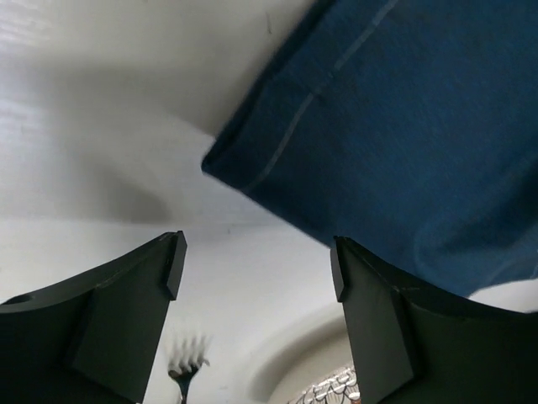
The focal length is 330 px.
Q1. Suppose you drive the end effector forward by 3 cm. Would you still come up short of the blue cloth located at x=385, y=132?
A1. Yes.

Q2. How far left or right should I steer the arm to line up with the blue cloth?
A2. 6.4 cm right.

